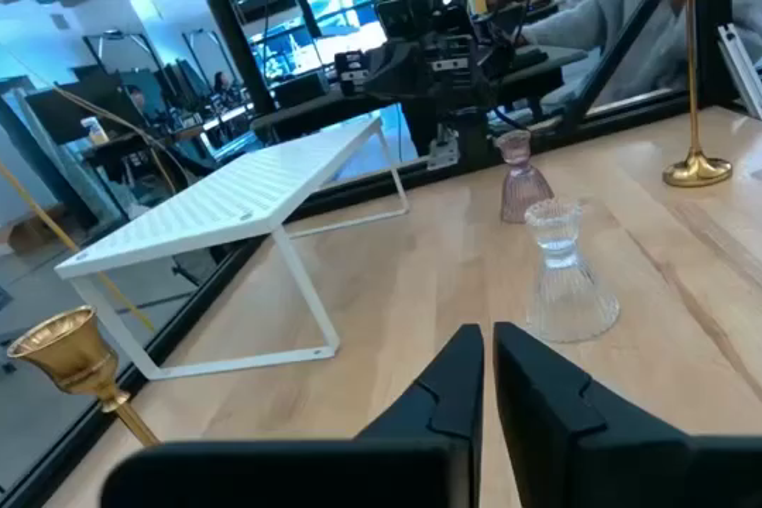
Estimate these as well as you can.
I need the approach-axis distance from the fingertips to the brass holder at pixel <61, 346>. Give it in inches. About 2.5 in.
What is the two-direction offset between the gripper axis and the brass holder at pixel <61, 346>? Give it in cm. Move 16.4 cm to the left and 4.1 cm down.
